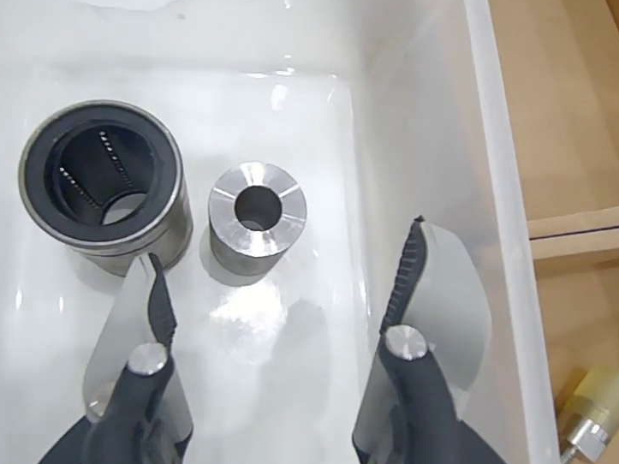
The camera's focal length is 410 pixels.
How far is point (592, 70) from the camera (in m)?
0.264
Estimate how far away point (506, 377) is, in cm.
12.6
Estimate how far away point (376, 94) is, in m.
0.208
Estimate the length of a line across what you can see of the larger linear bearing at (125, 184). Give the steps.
Actual span ≈ 5.0 cm
Endpoints: (21, 199), (182, 177)
Apparent span = √((182 − 21)² + (199 − 177)²) = 162 px
